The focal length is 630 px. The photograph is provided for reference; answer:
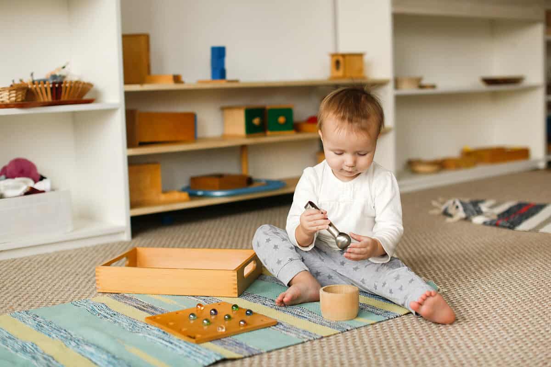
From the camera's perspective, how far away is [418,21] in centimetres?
325

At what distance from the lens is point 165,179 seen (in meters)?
2.49

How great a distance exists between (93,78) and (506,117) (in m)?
2.50

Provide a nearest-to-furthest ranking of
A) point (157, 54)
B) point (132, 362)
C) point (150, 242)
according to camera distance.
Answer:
point (132, 362) → point (150, 242) → point (157, 54)

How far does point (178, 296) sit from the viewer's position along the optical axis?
4.56 ft

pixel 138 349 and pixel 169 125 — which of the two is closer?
pixel 138 349

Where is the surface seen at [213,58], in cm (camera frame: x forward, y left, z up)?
(237, 23, 47)

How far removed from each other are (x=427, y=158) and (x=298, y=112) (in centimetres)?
91

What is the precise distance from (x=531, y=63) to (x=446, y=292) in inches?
101

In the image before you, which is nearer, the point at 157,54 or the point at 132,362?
the point at 132,362

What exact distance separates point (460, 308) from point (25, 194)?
128 centimetres

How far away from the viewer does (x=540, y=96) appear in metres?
3.49

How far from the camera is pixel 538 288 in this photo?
1.39 meters

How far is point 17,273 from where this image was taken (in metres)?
1.64

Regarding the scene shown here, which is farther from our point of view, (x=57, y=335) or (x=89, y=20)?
(x=89, y=20)

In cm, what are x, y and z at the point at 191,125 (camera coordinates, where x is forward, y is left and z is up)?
(229, 31, 21)

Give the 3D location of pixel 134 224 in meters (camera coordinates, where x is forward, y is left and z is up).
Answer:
(2.29, 0.51, -0.15)

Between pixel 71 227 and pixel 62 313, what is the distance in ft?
2.31

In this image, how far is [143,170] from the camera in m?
2.20

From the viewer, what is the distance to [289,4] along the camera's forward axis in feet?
9.22

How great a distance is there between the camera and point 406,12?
280cm

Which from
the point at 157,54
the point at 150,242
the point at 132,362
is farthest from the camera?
the point at 157,54

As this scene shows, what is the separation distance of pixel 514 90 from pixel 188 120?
2168 millimetres
